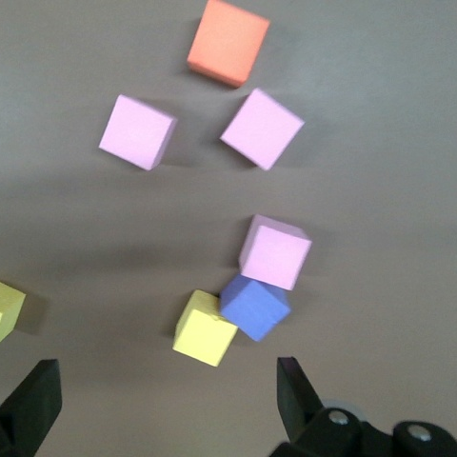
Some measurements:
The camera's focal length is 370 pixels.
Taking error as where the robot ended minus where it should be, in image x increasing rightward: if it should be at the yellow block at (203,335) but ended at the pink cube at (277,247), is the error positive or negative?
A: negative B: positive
B
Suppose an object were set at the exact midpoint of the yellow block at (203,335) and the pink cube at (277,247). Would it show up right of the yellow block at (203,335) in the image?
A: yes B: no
A
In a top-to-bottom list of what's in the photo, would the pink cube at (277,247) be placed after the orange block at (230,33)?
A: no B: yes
B
